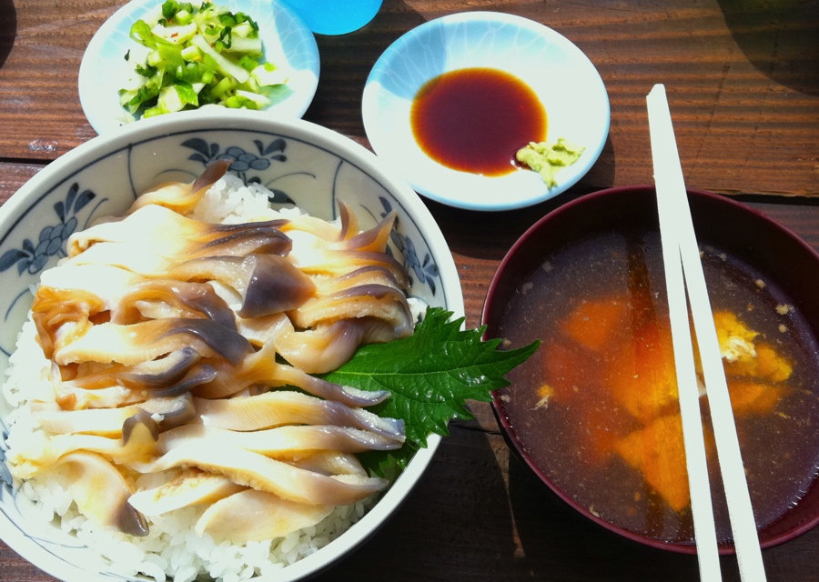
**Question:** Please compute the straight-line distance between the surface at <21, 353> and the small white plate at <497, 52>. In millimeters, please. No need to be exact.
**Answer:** Around 225mm.

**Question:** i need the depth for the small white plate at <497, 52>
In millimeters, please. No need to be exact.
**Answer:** Somewhere near 384mm.

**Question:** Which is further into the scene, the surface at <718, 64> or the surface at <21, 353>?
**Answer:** The surface at <718, 64> is further away.

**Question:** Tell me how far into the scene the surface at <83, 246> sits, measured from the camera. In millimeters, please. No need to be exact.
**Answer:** Approximately 270mm.

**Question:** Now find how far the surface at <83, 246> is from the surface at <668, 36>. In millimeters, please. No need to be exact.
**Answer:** Best guess: 251mm.

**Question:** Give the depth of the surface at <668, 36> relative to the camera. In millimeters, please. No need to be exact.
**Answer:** I'd say 380mm.

